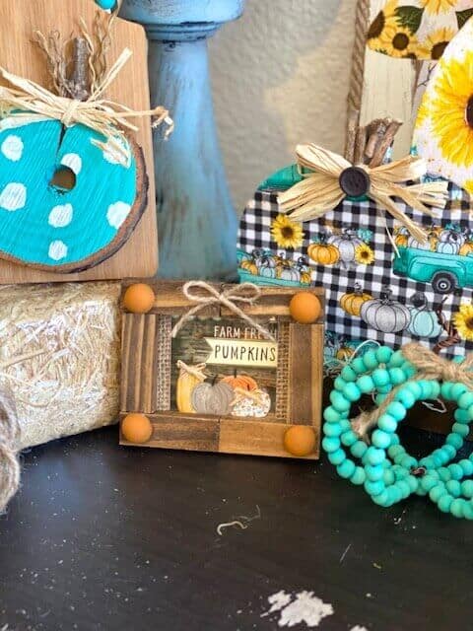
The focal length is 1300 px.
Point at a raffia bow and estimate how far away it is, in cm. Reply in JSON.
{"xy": [379, 189], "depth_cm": 67.0}
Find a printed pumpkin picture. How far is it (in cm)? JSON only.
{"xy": [223, 370], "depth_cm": 67.4}
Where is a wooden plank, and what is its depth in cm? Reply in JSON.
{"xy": [256, 439], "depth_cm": 66.9}
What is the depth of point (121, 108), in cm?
68.1
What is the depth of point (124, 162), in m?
0.668
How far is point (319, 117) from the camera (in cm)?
86.3
